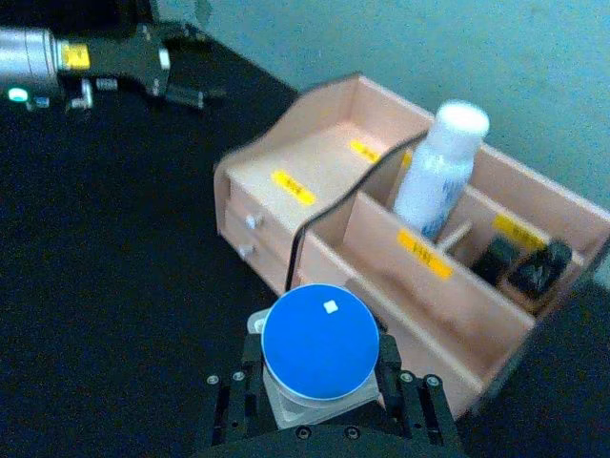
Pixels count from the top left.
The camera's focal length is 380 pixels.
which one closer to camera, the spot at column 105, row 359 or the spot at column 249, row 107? spot at column 105, row 359
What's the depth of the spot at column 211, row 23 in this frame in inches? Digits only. 30.1
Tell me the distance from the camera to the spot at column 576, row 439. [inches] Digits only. 11.9
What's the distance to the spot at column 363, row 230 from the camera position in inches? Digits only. 12.9
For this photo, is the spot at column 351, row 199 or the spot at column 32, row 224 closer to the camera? spot at column 351, row 199
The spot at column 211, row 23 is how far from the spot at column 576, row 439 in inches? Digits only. 33.7
